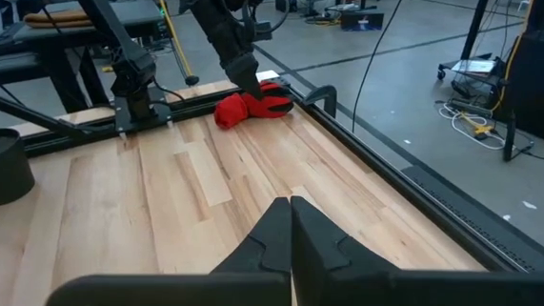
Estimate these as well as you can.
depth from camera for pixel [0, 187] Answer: 19.6 in
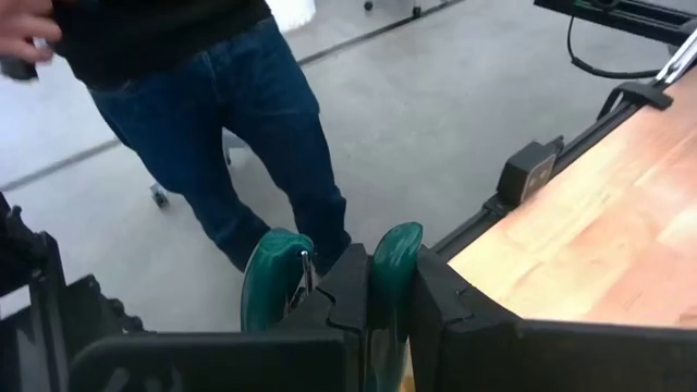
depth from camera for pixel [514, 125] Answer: 67.8 in
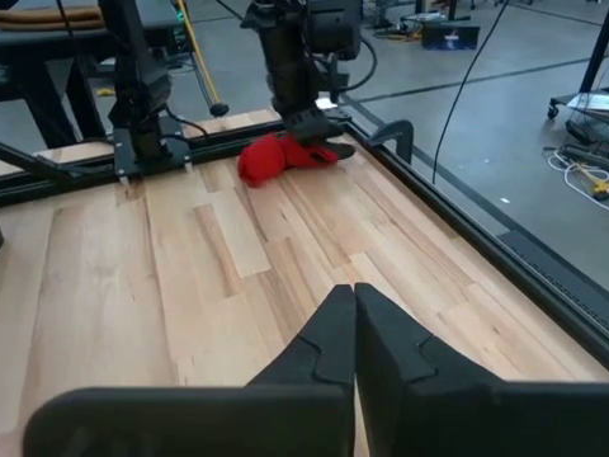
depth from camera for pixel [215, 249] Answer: 21.7 in
